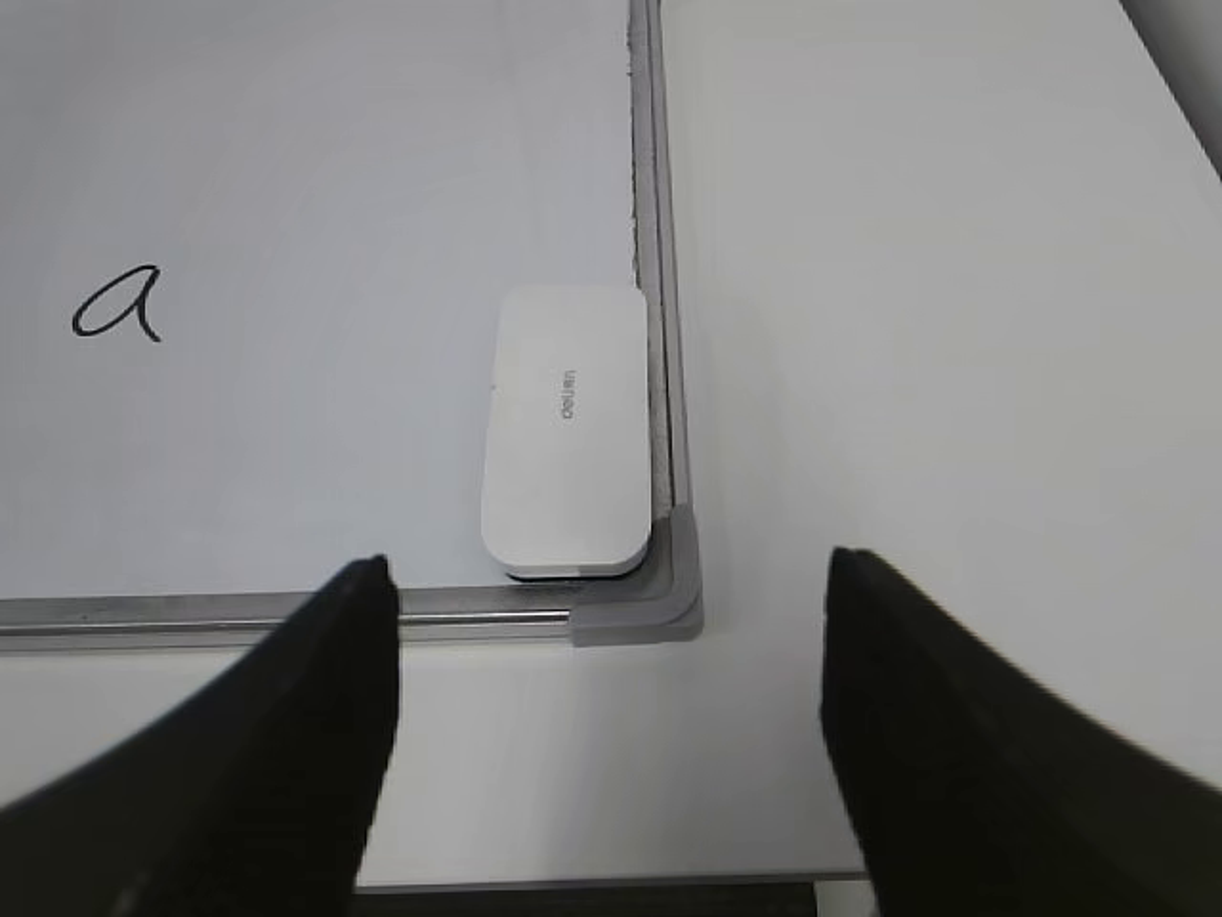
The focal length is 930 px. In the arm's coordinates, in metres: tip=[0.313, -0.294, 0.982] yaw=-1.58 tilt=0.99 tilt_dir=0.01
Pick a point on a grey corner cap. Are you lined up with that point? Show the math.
Grey corner cap: at (650, 604)
Going straight down, the gripper lands at: (620, 855)
Gap right in the picture ≈ 0.012 m
Gap up in the picture ≈ 0.077 m
Picture right, in the arm's axes = (cos(yaw), sin(yaw)) = (cos(-1.58), sin(-1.58)) = (-0.009, -1.000)
Picture up, in the arm's axes = (-sin(yaw), cos(yaw)) = (1.000, -0.009)
Move = gap right * picture right + gap up * picture up = 0.012 * (-0.009, -1.000) + 0.077 * (1.000, -0.009) = (0.077, -0.013) m
Target = tip + move = (0.313, -0.294) + (0.077, -0.013) = (0.390, -0.307) m
Distance to move = sqrt(0.077^2 + (-0.013)^2) = 0.078 m
Lined up (within 0.02 m)? 0.078 >= 0.02, so no
